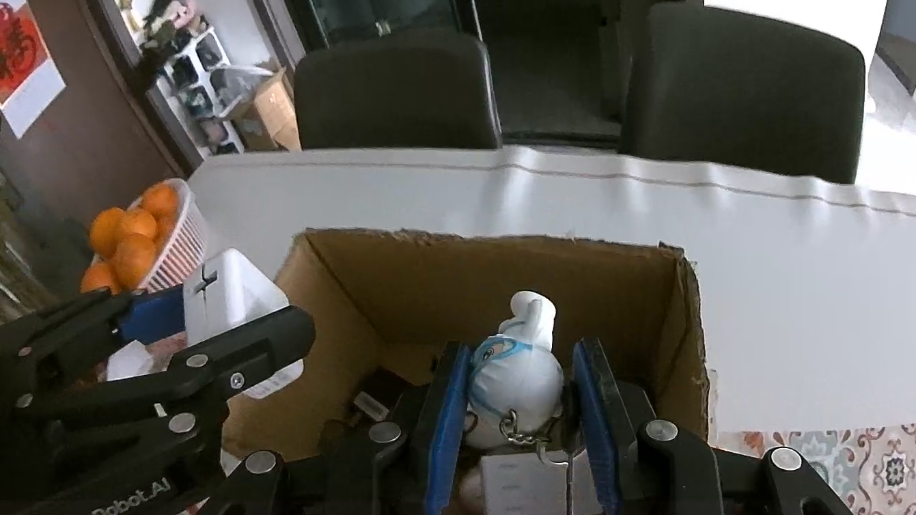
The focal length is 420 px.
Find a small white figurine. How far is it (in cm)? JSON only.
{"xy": [515, 370], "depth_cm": 10.4}
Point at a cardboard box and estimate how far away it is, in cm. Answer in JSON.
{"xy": [386, 299], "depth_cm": 28.9}
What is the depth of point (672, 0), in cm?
115.2
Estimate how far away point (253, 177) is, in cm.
57.1
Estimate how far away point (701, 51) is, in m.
0.52
